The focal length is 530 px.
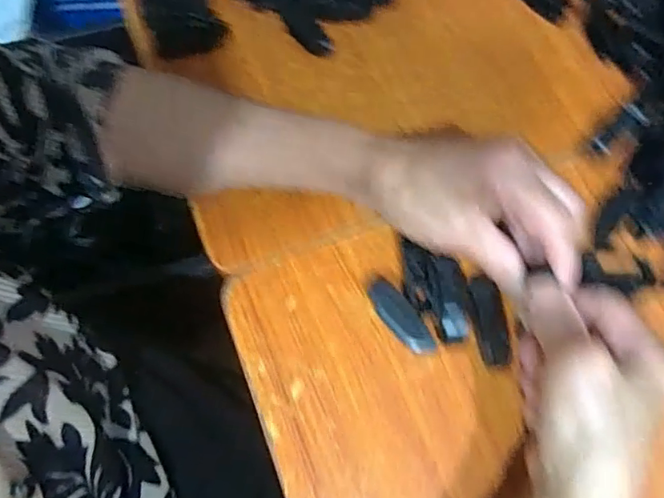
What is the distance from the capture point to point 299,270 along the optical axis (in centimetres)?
34.1

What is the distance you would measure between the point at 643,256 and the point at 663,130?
92mm

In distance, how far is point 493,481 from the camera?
0.30 metres

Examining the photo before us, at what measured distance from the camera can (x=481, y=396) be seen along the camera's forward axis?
0.31 meters

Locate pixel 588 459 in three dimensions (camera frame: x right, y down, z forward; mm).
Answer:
(112, 92, 227)

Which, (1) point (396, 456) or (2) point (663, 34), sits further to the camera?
(2) point (663, 34)

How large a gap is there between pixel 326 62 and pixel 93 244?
662 millimetres

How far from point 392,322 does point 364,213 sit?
0.08 metres

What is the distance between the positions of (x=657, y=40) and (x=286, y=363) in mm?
347

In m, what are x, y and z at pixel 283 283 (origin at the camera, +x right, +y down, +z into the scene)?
(-0.031, 0.022, 0.338)

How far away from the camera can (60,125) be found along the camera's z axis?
0.31m

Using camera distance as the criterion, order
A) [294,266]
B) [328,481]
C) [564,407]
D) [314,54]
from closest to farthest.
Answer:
[564,407] → [328,481] → [294,266] → [314,54]

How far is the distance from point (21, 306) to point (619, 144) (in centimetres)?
38.9

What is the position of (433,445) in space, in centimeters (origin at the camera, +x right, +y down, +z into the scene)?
(5.9, 11.4, 30.6)

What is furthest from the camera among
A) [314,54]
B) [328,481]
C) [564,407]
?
[314,54]

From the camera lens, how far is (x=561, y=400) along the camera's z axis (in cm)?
23.7

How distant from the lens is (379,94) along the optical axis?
391mm

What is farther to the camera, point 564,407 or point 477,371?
point 477,371

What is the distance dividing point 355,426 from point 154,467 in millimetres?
137

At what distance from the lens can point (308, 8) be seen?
0.41 metres

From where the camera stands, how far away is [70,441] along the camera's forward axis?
10.36 inches

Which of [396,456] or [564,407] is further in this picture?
[396,456]

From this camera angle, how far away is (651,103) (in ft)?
1.23
